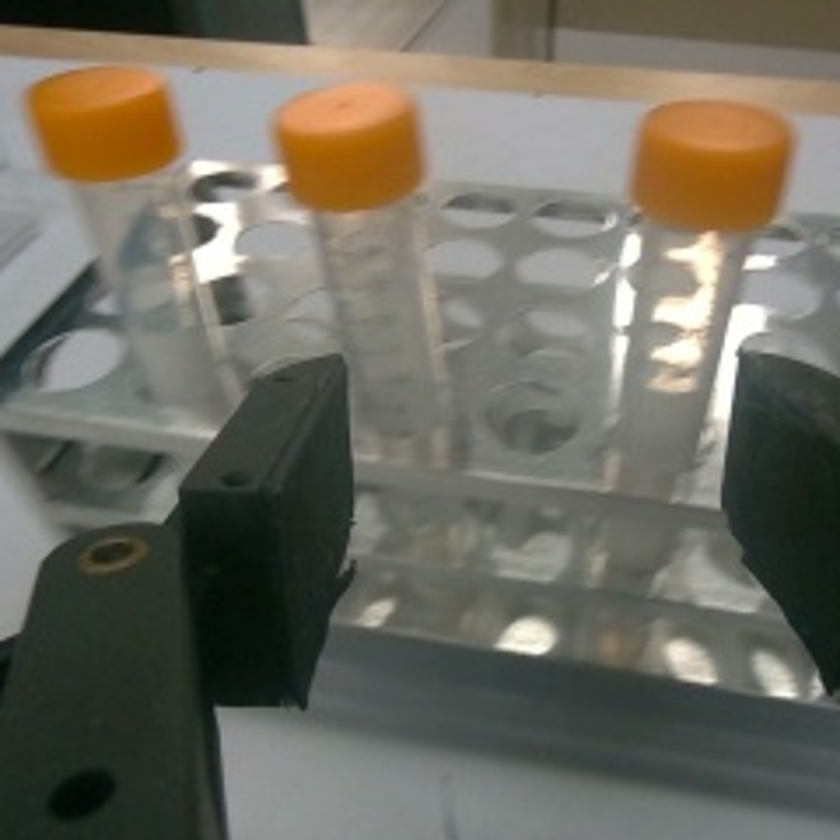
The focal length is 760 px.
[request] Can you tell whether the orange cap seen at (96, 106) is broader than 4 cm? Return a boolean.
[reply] false
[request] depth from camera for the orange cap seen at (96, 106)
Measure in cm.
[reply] about 11.0 cm
